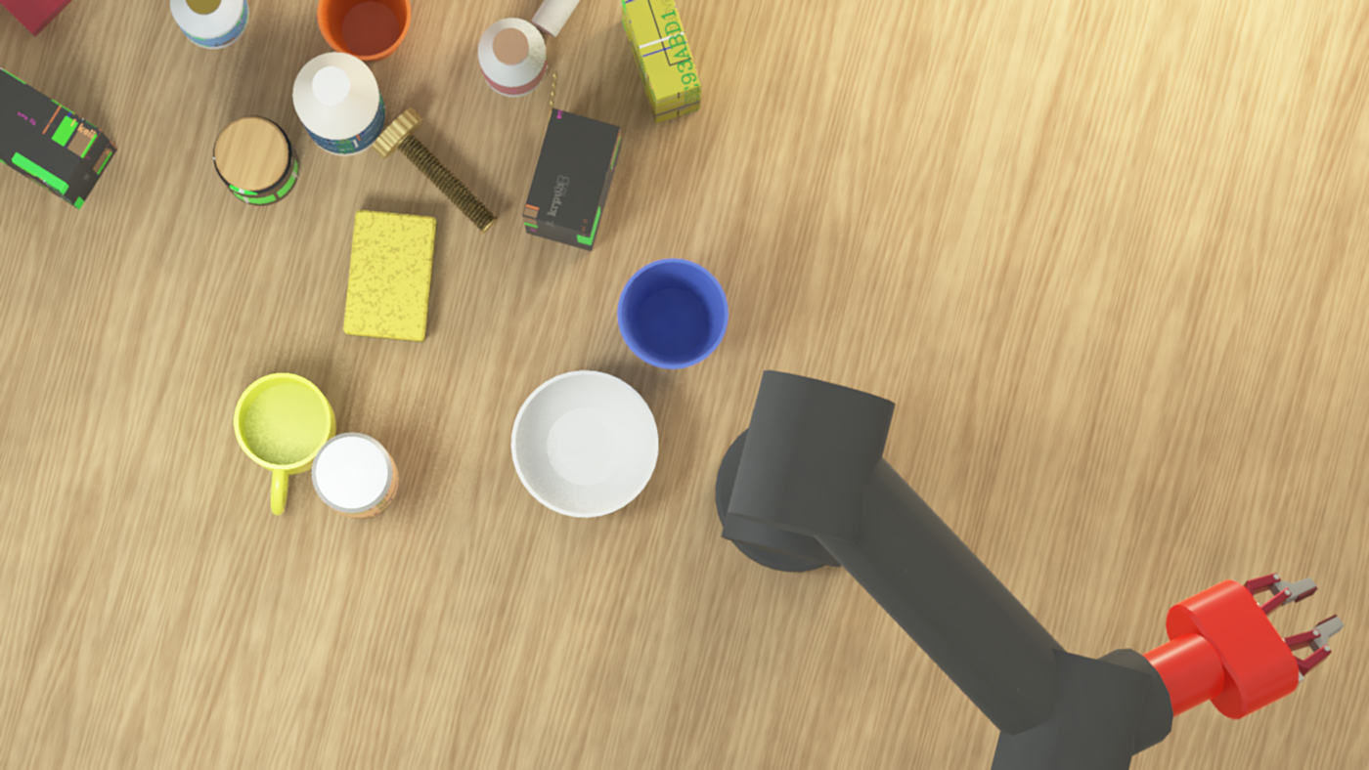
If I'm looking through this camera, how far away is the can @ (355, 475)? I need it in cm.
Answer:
488
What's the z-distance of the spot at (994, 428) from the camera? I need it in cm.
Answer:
501
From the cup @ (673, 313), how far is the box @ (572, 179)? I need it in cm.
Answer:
21
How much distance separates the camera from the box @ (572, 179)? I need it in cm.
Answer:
485
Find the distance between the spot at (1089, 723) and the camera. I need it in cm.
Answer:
445
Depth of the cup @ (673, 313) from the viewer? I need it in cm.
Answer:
501
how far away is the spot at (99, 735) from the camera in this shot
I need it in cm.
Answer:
499
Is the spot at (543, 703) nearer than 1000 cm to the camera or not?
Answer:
Yes.
